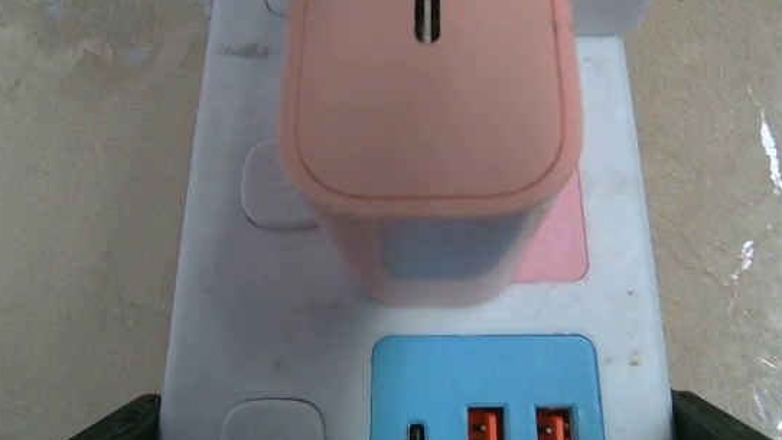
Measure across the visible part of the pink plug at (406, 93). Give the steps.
True span ≈ 2.8 cm
Edge pixels: (282, 93), (579, 93)
Span in pixels = 579 − 282 = 297 px
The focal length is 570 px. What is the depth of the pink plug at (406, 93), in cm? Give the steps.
Depth = focal length × true span ÷ span in pixels = 570 × 2.8 ÷ 297 = 5.4 cm
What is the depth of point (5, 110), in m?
0.19
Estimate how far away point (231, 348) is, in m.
0.09
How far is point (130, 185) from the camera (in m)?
0.17
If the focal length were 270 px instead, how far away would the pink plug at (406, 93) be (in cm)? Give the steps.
Depth = focal length × true span ÷ span in pixels = 270 × 2.8 ÷ 297 = 2.5 cm
